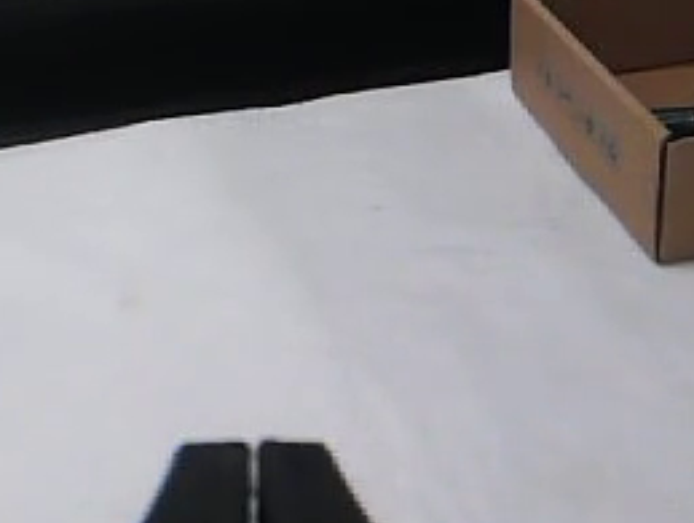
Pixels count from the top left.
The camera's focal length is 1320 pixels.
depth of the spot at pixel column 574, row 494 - 38.0 cm
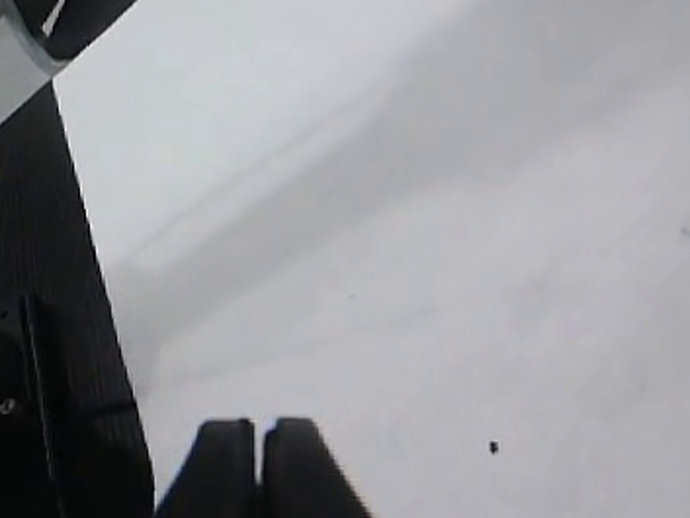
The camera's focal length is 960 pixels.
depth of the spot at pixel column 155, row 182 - 46.0 cm
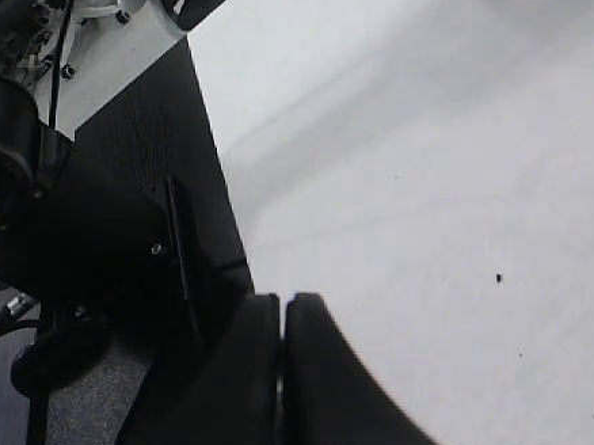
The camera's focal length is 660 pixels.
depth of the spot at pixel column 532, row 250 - 27.8 cm
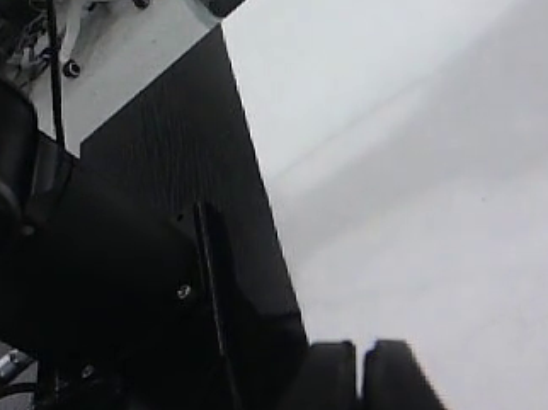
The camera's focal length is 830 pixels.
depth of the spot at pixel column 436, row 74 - 40.8 cm
